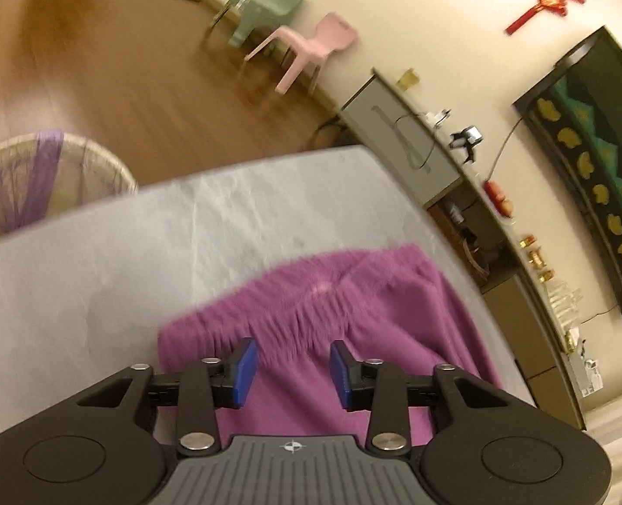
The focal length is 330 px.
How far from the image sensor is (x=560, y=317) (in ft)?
4.495

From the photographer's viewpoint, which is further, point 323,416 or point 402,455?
point 323,416

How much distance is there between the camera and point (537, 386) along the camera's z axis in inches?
52.66

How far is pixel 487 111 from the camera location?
1.411 meters

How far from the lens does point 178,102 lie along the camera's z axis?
100.5 centimetres

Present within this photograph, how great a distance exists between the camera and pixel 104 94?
2.625 feet

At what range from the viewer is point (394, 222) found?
406 millimetres

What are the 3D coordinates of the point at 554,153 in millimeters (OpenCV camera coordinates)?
(1201, -505, 1221)

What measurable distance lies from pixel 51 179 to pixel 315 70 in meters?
1.738

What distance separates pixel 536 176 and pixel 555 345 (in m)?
0.871

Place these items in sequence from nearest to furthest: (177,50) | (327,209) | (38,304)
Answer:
(38,304) < (327,209) < (177,50)

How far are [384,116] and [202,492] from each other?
5.101ft

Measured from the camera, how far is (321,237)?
0.285m

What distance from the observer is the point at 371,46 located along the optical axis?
158.6 centimetres

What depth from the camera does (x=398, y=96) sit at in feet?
4.363

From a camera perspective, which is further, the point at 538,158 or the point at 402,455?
the point at 538,158

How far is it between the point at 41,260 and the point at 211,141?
98.1cm

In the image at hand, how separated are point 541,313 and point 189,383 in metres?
1.715

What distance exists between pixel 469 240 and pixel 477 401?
5.420ft

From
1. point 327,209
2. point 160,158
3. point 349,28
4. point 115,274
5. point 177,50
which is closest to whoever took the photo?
point 115,274

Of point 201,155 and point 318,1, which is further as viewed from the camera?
point 318,1

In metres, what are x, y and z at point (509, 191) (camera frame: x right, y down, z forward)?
(1.060, -0.339, 1.498)

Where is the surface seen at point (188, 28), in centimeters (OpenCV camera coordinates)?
(-65.9, -127.3, 142.1)
